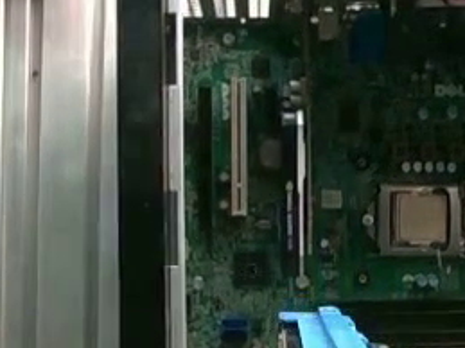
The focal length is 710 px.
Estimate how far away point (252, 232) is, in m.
0.450
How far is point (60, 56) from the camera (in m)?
0.466
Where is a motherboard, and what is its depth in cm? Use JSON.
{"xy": [367, 155], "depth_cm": 45.4}
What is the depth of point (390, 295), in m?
0.454
